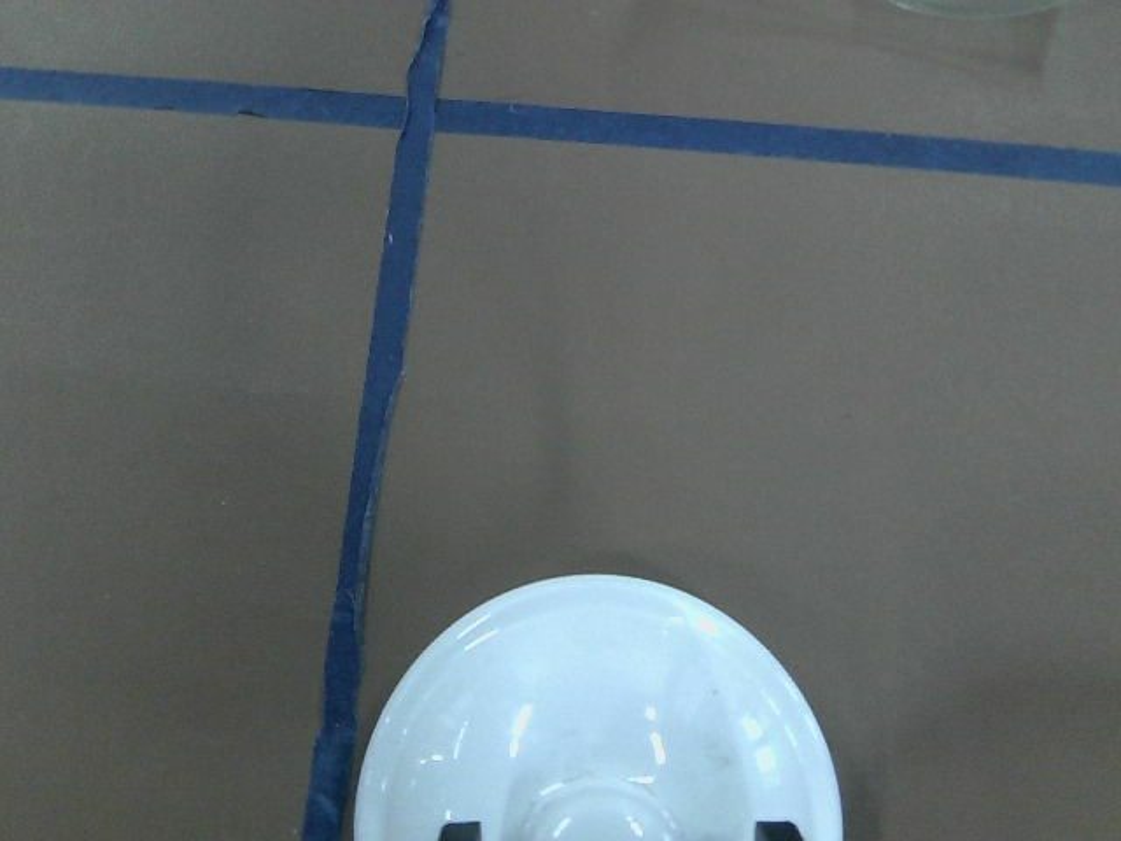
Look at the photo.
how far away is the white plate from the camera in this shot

about 19.6 centimetres

